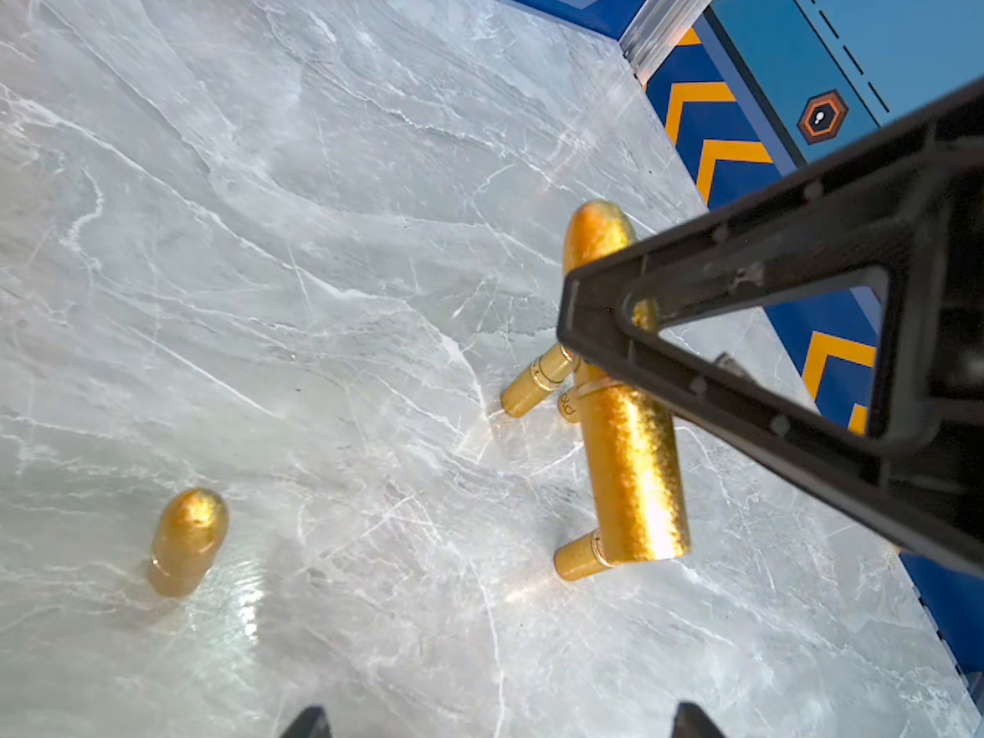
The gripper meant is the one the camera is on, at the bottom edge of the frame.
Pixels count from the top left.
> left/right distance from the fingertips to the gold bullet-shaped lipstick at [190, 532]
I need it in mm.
Left 86 mm.
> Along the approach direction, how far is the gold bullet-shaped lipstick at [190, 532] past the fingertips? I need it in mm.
61 mm.
